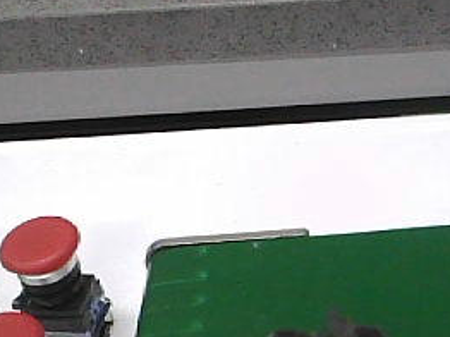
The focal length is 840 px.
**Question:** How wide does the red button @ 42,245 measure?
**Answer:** ~3.7 cm

